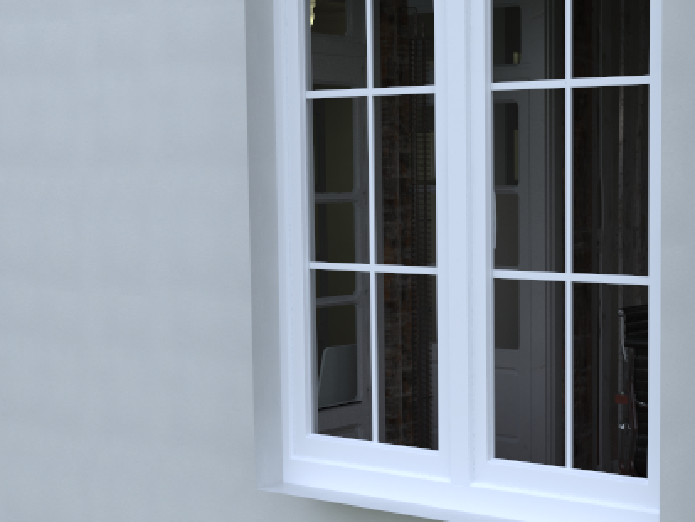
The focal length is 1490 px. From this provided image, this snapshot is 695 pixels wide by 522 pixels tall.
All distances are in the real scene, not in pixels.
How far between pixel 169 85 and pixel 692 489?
245 centimetres

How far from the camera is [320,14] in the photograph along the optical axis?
41.1ft

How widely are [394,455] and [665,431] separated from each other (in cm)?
105

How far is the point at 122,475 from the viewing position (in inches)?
225

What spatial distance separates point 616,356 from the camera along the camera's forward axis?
1051 cm

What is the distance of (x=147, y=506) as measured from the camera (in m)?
5.62

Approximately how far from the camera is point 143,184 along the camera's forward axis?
553 centimetres

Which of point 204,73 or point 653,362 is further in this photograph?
point 204,73

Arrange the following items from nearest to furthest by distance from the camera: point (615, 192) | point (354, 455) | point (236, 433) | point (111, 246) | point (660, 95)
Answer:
point (660, 95) < point (354, 455) < point (236, 433) < point (111, 246) < point (615, 192)

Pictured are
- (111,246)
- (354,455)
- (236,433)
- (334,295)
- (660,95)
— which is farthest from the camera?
(334,295)

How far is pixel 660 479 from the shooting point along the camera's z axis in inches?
152

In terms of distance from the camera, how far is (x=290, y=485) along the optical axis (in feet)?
16.1

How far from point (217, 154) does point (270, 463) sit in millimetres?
1110

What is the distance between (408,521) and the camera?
4.79 meters

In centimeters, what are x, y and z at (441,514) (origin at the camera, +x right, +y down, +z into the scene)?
(28, 76, 443)

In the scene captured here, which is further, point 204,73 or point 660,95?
point 204,73

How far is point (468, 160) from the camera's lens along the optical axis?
4386 millimetres

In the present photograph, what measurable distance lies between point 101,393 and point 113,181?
0.81m

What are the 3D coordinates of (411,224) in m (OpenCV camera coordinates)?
(0.28, -0.16, 6.57)

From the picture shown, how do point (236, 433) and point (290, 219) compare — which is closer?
point (290, 219)

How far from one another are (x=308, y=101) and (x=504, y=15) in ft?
10.5

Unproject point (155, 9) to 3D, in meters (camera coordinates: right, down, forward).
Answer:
(-0.67, -0.89, 5.43)

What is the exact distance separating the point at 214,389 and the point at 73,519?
0.99 metres
